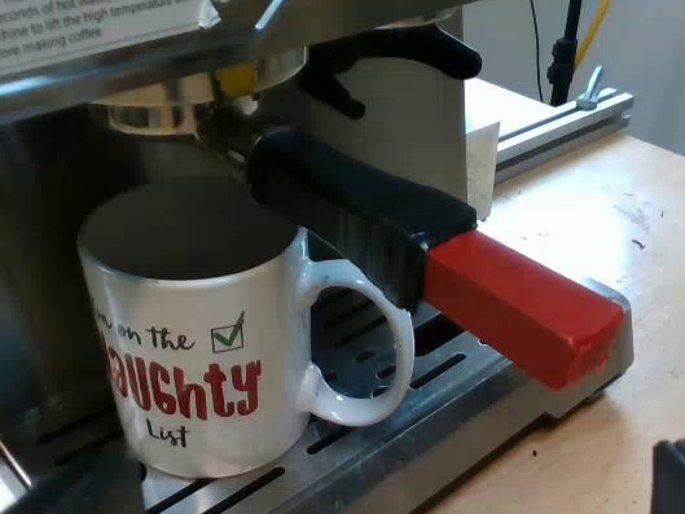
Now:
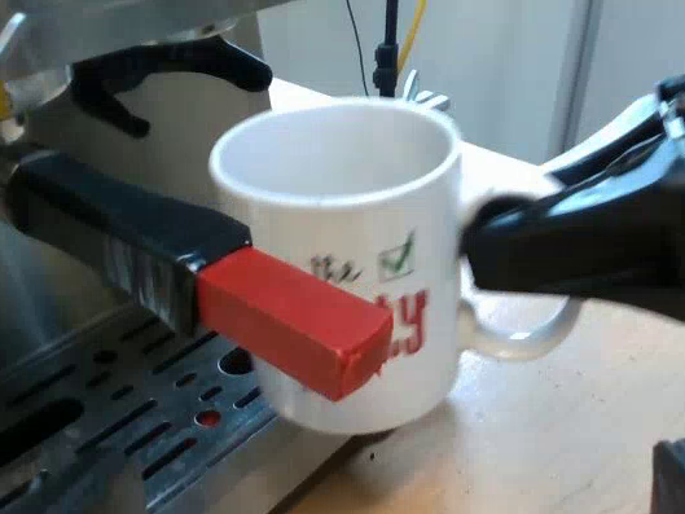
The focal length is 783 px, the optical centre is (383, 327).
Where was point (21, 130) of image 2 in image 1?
[255, 105]
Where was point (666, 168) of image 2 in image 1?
out of view
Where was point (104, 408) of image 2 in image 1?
hidden
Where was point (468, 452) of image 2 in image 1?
[636, 462]
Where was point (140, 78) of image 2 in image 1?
[358, 62]
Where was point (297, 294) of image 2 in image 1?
[524, 279]
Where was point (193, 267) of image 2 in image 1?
[424, 245]
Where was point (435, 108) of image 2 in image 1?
[618, 106]
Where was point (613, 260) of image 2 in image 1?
out of view
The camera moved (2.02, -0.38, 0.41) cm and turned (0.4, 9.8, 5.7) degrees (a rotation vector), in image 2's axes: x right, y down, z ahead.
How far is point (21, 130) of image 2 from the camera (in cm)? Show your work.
Match in image 1: (255, 105)
Lens distortion: small
With the camera's turn undone = (255, 105) rotated by (-0.4, -9.8, -5.7) degrees = (90, 122)
Disparity in x = 90 - 21 = 69 px
Pixels from centre = 90 - 383 = -293 px
Depth = (focal length * move right - pixels from centre * move ahead) / disparity = (783 * 2.02 - (-293) * 0.41) / 69 = (1581.66 - (-120.13)) / 69 = 1701.79 / 69 = 24.7 cm
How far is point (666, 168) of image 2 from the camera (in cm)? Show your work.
Match in image 1: out of view, so can't triangulate
Estimated depth: about 21.8 cm
